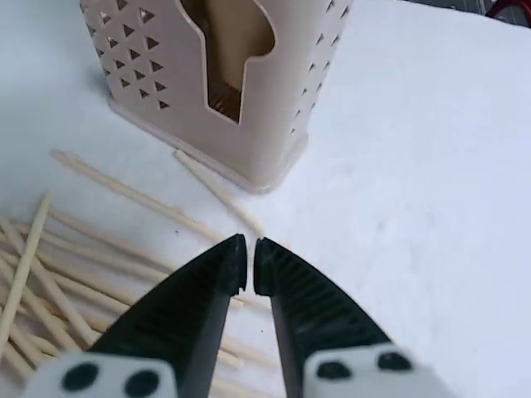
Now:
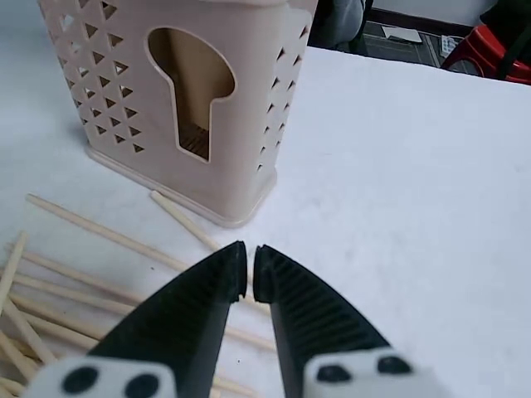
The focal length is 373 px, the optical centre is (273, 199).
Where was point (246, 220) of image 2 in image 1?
[274, 185]
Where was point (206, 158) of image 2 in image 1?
[236, 120]
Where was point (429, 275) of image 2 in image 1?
[464, 252]
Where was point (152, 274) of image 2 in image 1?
[177, 239]
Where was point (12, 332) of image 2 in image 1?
[39, 291]
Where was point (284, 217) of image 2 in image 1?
[313, 184]
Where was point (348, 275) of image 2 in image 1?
[378, 248]
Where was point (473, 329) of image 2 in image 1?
[506, 311]
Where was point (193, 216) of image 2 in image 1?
[219, 179]
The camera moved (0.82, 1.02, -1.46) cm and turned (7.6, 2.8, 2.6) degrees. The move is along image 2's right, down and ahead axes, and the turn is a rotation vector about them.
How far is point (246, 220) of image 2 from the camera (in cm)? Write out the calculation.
Same point in image 1: (274, 185)
Lens distortion: small
Without the rotation = (274, 185) rotated by (-7.6, -2.8, -2.6) degrees = (256, 235)
Shift in y = 235 - 220 = 15 px
Pixels from centre = 235 - 199 = 36 px
Depth = (focal length × move down - pixels from centre × move ahead) / shift = (373 × 1.02 - 36 × (-1.46)) / 15 = (380.46 - (-52.56)) / 15 = 433.02 / 15 = 28.9 cm
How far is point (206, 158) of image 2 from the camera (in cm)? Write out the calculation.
Same point in image 1: (236, 120)
Lens distortion: small
Without the rotation = (236, 120) rotated by (-7.6, -2.8, -2.6) degrees = (216, 172)
Shift in y = 172 - 158 = 14 px
Pixels from centre = 172 - 199 = -27 px
Depth = (focal length × move down - pixels from centre × move ahead) / shift = (373 × 1.02 - (-27) × (-1.46)) / 14 = (380.46 - 39.42) / 14 = 341.04 / 14 = 24.4 cm
